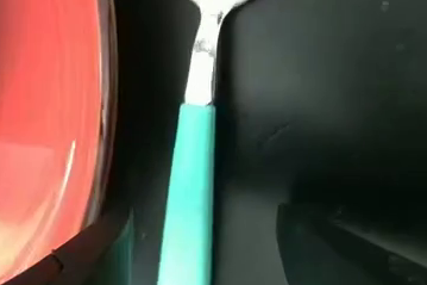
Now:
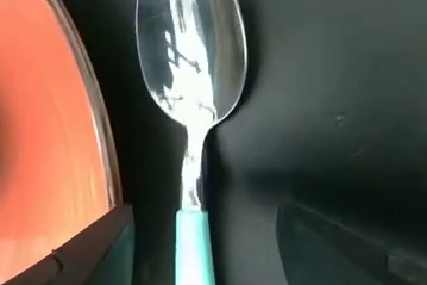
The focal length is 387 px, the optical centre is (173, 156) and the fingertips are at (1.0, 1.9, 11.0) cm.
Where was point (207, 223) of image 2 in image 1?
[214, 125]
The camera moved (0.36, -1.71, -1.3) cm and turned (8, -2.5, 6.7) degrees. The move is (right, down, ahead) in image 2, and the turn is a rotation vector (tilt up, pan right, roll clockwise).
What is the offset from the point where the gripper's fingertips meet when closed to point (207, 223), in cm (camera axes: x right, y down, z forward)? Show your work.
In image 1: (214, 125)
Lens distortion: small
With the camera's turn undone = (214, 125) rotated by (-8, 2.5, -6.7) degrees = (230, 173)
Disparity in y = 173 − 223 = -50 px
Pixels from centre = 173 − 156 = 17 px
Depth = (focal length × move down − pixels from centre × move ahead) ÷ disparity = (387 × (-1.71) − 17 × (-1.3)) ÷ (-50) = (-661.77 − (-22.1)) ÷ (-50) = -639.67 ÷ (-50) = 12.8 cm
Right of the camera = (x − centre x) × depth ÷ focal length = (207 − 173) × 12.8 ÷ 387 = 1.1 cm
Down from the camera = (y − centre y) × depth ÷ focal length = (223 − 156) × 12.8 ÷ 387 = 2.2 cm
Offset = (right, down, depth) − fingertips = (1.1, 2.2, 12.8) − (1.0, 1.9, 11.0) = (0.1, 0.3, 1.8) cm
Is that point where the fingertips would close? no
